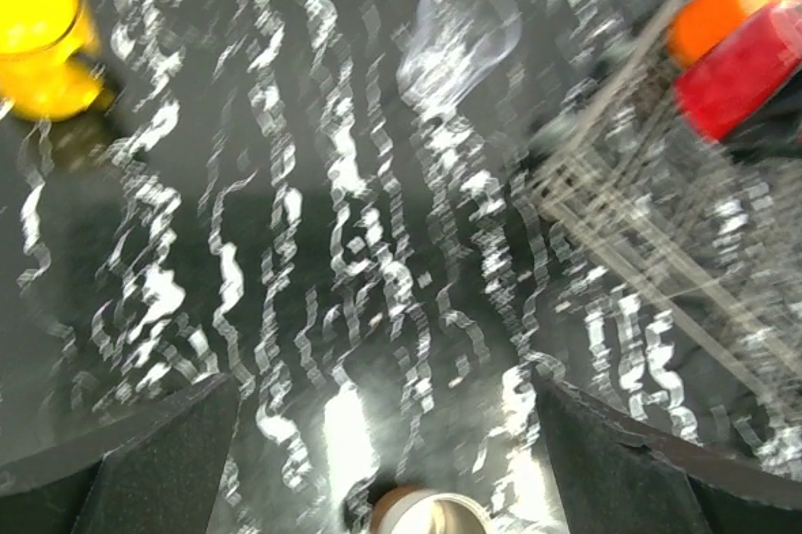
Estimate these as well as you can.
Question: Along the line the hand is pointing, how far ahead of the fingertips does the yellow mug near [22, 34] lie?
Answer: 26.8 cm

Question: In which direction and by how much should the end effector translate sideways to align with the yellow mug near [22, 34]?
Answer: left by 23.6 cm

